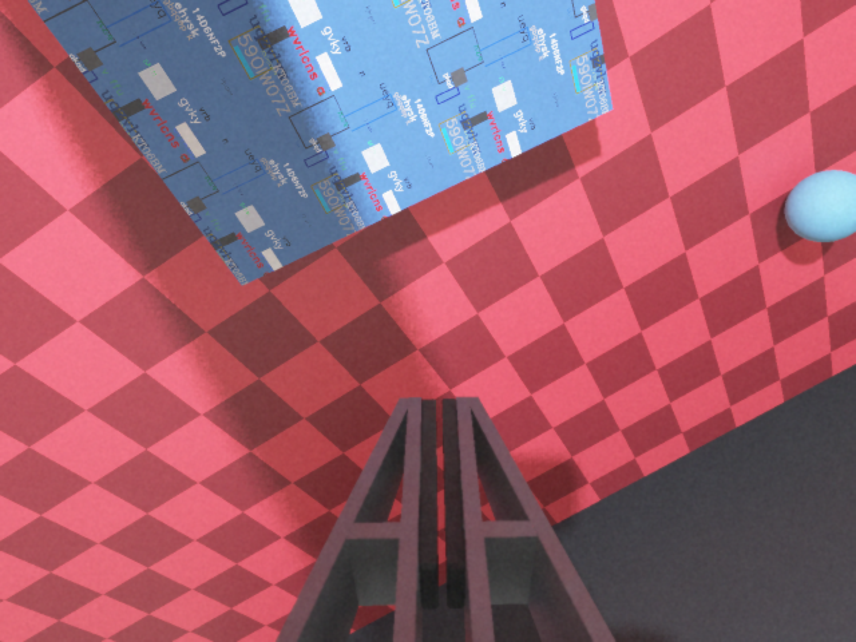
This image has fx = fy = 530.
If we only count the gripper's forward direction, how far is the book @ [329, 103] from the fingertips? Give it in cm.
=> 17
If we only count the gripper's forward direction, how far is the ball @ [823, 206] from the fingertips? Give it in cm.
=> 23
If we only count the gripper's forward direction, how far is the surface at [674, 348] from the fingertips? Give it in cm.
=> 25
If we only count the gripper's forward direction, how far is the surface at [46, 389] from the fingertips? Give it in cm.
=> 16
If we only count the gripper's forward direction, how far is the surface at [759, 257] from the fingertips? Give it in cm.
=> 26
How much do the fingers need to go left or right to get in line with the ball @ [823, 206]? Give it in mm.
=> right 228
